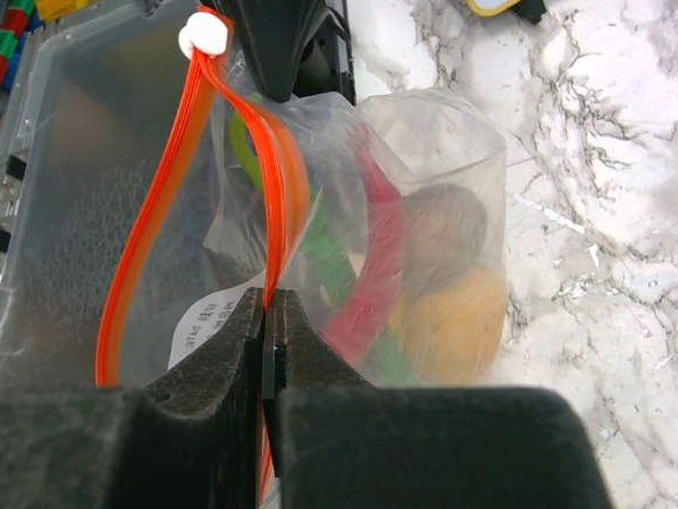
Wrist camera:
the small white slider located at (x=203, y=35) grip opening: 1.7 cm.
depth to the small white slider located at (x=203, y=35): 17.1 cm.
